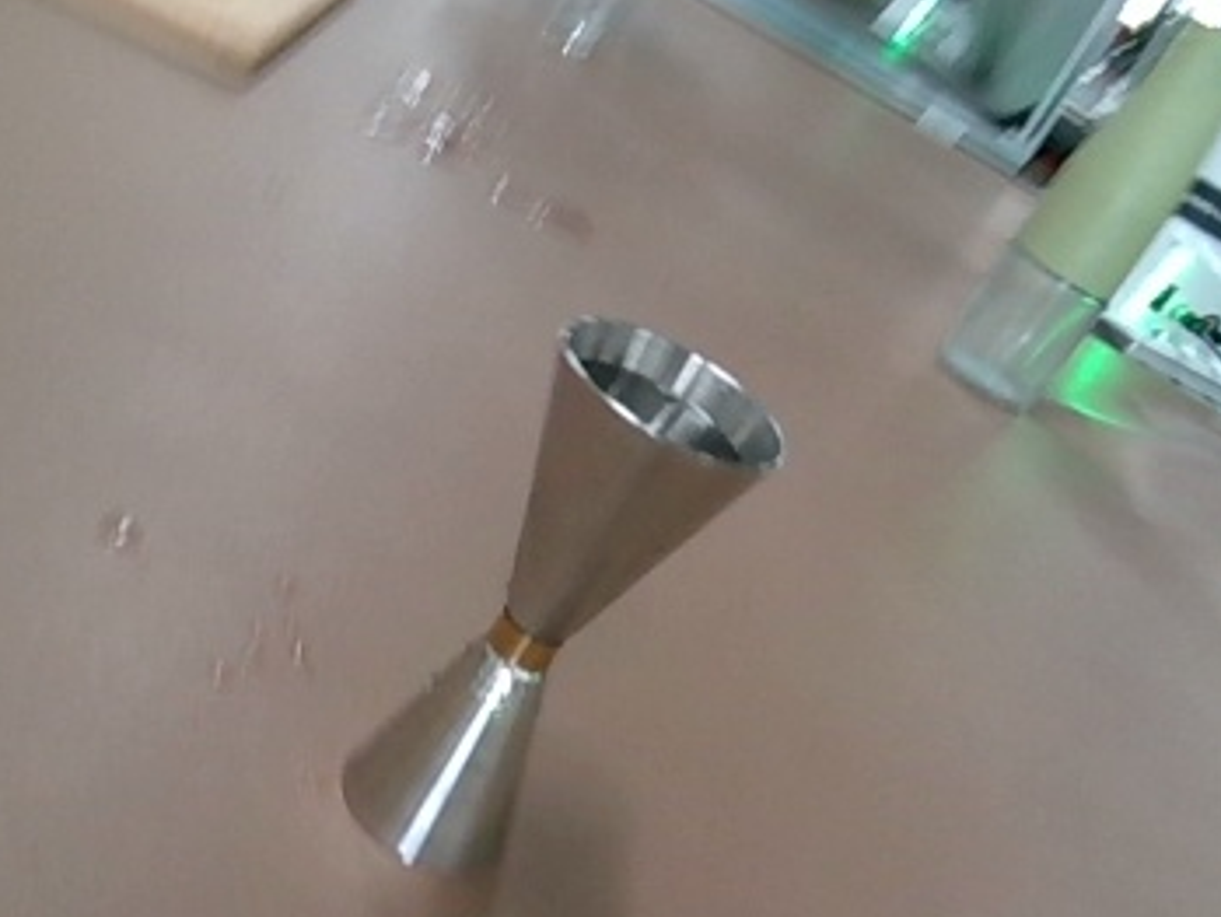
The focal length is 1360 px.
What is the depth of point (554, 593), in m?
0.278
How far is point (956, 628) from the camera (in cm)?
54.3
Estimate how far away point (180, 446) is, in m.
0.377
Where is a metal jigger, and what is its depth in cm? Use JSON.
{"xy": [655, 442], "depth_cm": 24.0}
